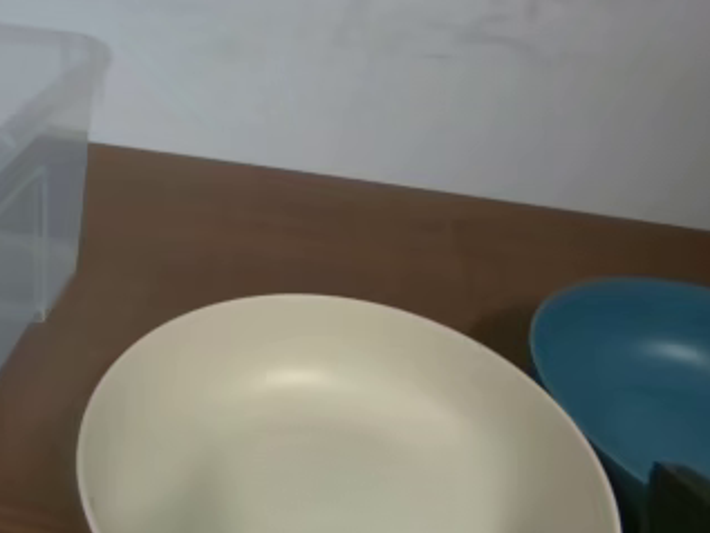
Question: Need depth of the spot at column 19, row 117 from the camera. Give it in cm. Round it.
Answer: 28 cm

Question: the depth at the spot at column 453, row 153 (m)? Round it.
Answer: 0.62 m

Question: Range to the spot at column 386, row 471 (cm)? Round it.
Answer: 34 cm

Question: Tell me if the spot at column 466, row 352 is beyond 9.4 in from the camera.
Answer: yes

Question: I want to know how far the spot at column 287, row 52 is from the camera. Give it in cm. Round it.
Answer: 57 cm

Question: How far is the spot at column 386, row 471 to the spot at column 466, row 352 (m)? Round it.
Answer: 0.07 m

